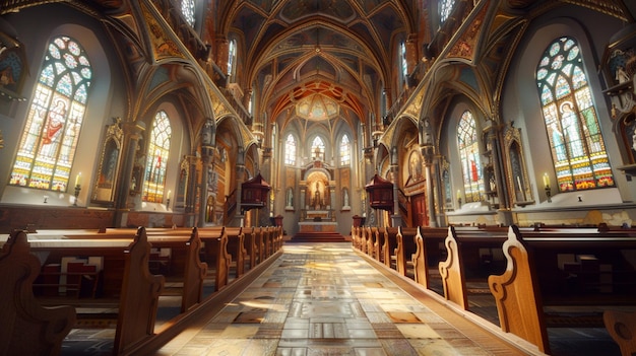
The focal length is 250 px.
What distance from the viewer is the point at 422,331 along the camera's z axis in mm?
2316

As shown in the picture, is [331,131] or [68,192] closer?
[68,192]

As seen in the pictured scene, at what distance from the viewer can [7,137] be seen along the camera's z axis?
205 inches

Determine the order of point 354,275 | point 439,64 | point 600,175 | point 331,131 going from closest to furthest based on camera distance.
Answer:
1. point 354,275
2. point 600,175
3. point 439,64
4. point 331,131

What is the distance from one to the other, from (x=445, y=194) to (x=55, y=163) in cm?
1335

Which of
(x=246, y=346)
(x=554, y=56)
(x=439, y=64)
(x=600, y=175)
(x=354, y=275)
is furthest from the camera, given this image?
(x=439, y=64)

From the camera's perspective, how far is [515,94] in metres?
7.83

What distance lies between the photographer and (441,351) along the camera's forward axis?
1.95m

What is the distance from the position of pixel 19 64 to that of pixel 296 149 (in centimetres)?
1961

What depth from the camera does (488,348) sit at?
1.96 meters

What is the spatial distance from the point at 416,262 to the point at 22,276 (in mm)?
4109

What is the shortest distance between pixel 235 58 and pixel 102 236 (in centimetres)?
1363

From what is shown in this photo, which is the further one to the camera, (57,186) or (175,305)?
(57,186)

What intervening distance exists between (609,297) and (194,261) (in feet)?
12.6

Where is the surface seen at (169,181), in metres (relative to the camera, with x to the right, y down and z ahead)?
(-6.32, 0.13, 10.59)

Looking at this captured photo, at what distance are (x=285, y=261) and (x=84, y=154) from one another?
652cm

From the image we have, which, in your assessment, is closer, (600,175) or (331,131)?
(600,175)

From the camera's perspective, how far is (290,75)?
19.7 metres

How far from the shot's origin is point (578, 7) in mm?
6125

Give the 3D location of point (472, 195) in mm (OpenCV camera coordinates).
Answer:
(6061, 676, 9766)

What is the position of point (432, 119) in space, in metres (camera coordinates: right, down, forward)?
(5.19, -2.68, 11.34)

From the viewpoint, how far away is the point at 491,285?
214 centimetres

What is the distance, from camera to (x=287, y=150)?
2373 centimetres
